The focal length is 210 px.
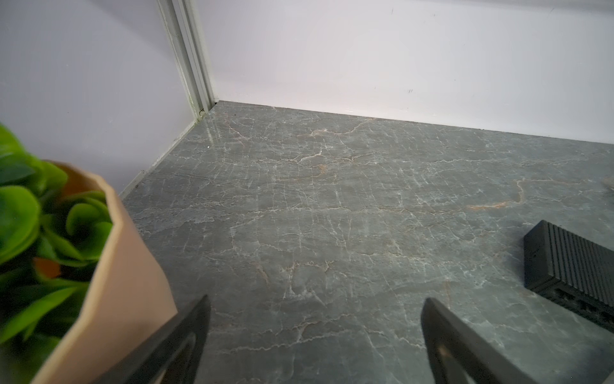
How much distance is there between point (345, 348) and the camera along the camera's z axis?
16.2 centimetres

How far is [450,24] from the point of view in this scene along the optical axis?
331 mm

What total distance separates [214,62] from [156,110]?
5.88 inches

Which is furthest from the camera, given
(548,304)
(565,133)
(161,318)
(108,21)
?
(565,133)

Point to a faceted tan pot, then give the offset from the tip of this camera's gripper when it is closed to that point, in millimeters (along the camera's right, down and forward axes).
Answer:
[126,266], offset (-71, -23, -10)

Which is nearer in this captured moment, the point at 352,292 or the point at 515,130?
the point at 352,292

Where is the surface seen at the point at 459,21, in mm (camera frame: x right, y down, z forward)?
(225, -237, 328)

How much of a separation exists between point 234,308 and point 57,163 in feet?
0.46

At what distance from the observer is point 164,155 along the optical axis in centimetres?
31.1

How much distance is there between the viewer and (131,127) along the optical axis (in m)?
0.28

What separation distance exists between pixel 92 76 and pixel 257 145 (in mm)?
189

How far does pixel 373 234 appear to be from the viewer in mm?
232

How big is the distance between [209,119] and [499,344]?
17.55 inches

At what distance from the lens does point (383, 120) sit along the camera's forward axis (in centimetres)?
39.7

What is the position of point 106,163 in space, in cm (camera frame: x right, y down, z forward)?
(-23.4, -2.7, 24.8)

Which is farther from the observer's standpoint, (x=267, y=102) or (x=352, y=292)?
(x=267, y=102)

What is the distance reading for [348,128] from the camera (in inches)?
14.70

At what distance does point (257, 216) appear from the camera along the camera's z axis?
9.50 inches
